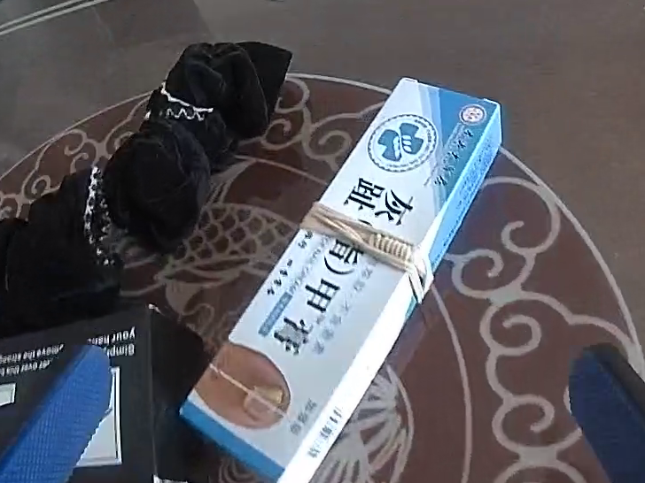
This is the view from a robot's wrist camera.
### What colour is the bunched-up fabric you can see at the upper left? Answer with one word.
Black

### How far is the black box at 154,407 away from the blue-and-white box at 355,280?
Best guess: 2.7 inches.

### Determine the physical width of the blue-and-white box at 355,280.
Around 1.7 inches, I'd say.

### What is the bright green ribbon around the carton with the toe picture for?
It's a beige elastic band, not green ribbon.

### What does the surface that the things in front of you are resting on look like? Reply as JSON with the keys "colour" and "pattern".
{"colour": "brown", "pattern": "pale swirls and a fish design"}

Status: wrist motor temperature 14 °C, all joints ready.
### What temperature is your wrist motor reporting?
My wrist motor is reporting 14 °C.

